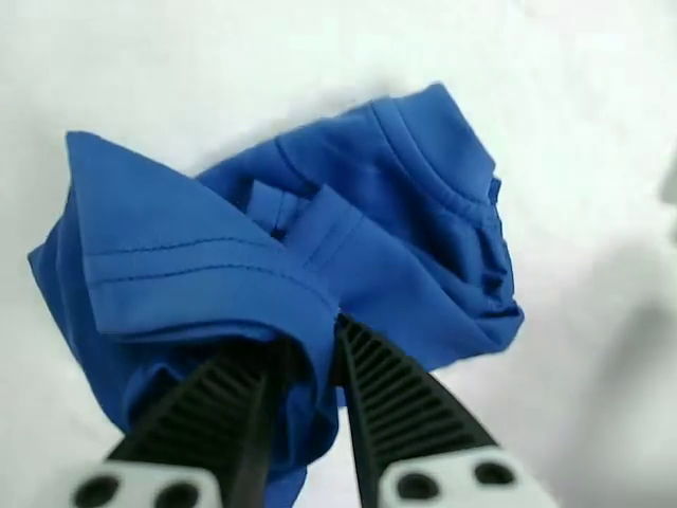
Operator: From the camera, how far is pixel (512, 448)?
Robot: 232 mm.
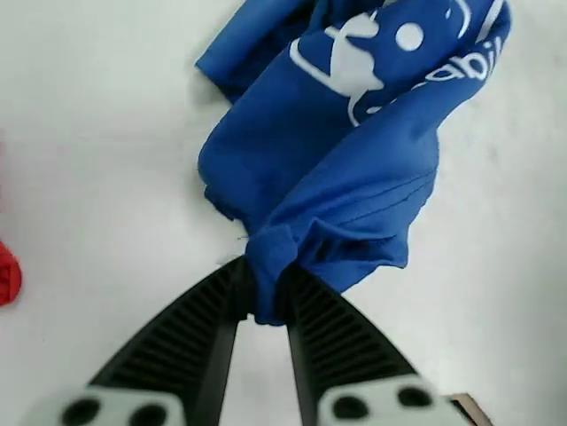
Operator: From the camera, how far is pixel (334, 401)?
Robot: 74 mm.
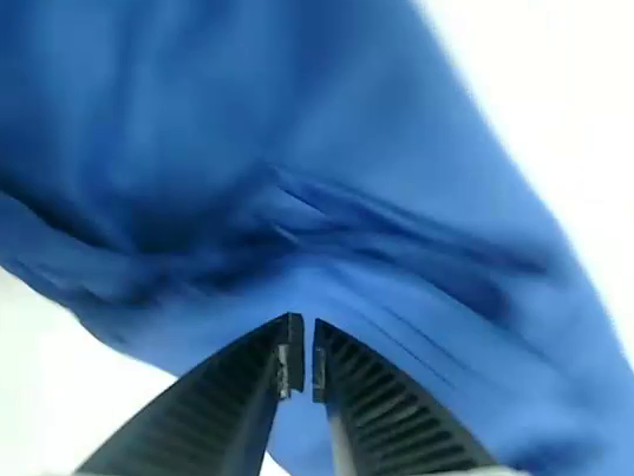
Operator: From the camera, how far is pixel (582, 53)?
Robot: 134 mm.
